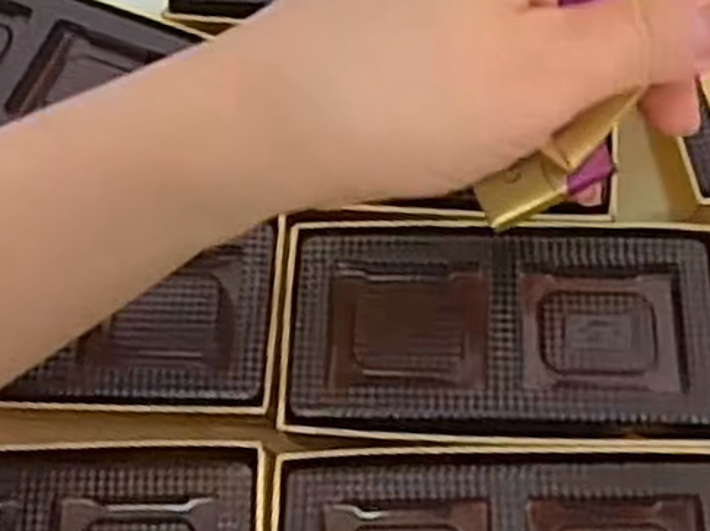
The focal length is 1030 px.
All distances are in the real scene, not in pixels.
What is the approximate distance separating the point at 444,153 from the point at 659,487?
0.364ft

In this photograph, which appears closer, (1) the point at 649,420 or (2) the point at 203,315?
(1) the point at 649,420

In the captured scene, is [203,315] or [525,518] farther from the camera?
[203,315]

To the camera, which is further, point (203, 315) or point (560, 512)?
point (203, 315)

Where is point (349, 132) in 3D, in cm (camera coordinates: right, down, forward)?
(-0.1, -2.5, 18.8)

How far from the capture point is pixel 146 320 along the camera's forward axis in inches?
11.30

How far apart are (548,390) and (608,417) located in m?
0.02

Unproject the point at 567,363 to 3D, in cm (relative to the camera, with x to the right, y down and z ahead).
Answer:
(5.6, 2.5, 26.9)

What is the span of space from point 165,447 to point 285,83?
0.382 ft

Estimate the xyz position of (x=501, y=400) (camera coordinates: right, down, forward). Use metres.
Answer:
(0.038, 0.034, 0.267)

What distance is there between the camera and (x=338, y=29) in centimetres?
18.8

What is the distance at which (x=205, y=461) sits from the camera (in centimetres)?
26.6

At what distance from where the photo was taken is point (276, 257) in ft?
0.92

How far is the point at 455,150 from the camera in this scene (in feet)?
0.65

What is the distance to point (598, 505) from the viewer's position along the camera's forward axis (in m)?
0.26

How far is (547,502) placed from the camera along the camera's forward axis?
0.26 meters

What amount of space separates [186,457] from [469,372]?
0.07 metres

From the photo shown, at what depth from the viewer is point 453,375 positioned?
27.1 cm

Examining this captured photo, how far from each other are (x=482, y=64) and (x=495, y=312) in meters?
0.09

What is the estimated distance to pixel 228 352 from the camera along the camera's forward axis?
0.28 metres

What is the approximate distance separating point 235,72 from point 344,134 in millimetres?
25
